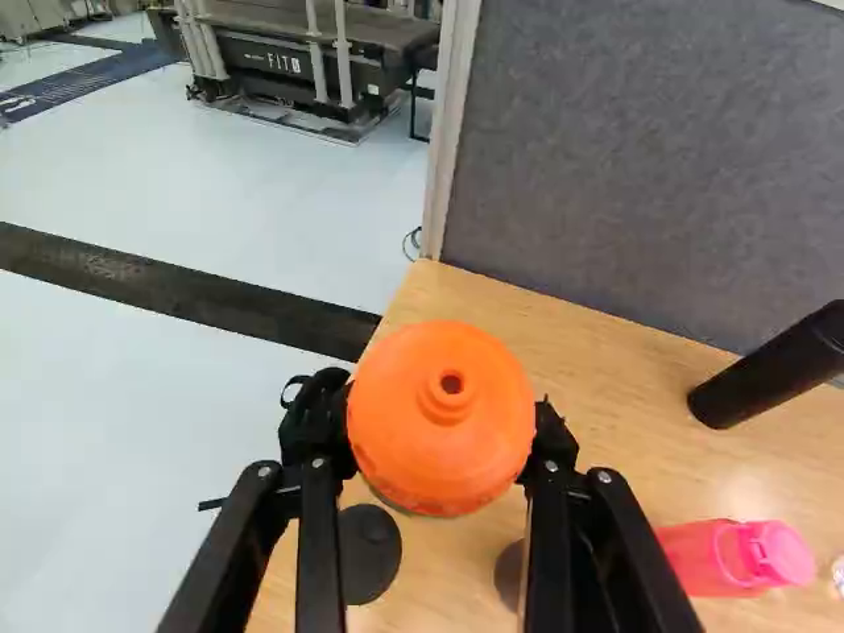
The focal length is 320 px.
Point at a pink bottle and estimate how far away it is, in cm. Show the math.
Position in the image: (722, 557)
Edges: (735, 521), (735, 596)
Size in the image = 596 - 521 = 75 px
Real size ~ 6.4 cm
Distance from the camera = focal length * real size / size in the image = 320 * 6.4 / 75 = 27.3 cm
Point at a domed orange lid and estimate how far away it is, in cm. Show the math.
Position in the image: (441, 398)
Edges: (441, 322), (441, 514)
Size in the image = 514 - 322 = 192 px
Real size ~ 6.7 cm
Distance from the camera = focal length * real size / size in the image = 320 * 6.7 / 192 = 11.2 cm
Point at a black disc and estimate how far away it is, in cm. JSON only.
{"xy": [371, 537], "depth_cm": 35.9}
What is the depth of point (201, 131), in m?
2.288
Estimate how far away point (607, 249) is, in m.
0.555
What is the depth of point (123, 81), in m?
2.732
